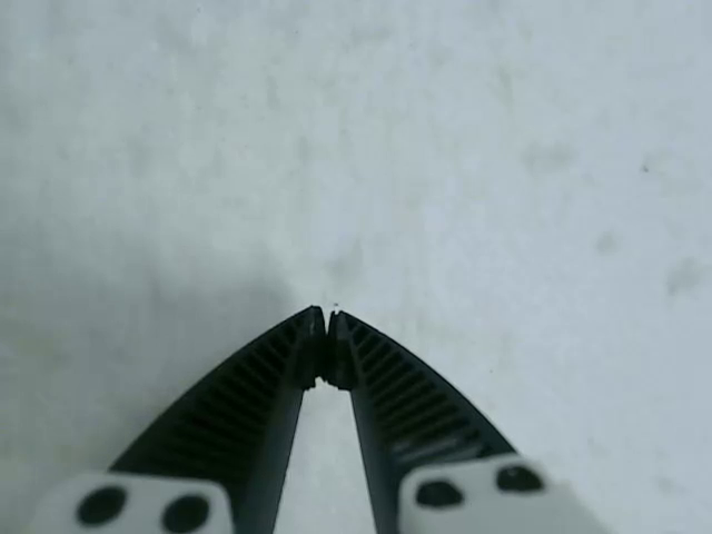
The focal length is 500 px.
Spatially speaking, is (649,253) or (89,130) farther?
(649,253)

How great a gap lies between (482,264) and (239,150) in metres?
0.079

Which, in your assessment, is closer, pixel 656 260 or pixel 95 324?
pixel 95 324

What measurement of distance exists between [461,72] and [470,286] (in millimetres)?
66

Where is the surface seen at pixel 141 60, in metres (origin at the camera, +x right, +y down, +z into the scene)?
(-0.058, -0.054, 0.131)

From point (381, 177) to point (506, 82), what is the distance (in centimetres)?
5.4

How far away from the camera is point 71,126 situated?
12.6 centimetres

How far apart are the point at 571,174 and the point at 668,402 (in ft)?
0.282

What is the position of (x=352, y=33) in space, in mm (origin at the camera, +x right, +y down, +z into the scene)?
(-4, -68, 147)

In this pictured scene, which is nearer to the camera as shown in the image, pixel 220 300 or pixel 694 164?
pixel 220 300

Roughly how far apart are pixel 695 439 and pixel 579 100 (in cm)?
12.6

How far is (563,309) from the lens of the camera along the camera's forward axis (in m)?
0.163

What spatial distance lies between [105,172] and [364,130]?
0.230ft

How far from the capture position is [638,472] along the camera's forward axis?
0.554ft

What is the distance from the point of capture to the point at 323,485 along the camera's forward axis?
138 millimetres

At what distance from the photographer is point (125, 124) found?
13.0 cm

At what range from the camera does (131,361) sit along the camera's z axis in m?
0.127

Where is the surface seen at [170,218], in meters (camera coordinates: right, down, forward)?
(-0.050, -0.013, 0.130)

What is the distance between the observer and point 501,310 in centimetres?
15.7

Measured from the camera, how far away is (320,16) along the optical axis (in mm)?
144

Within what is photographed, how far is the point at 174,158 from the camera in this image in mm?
132
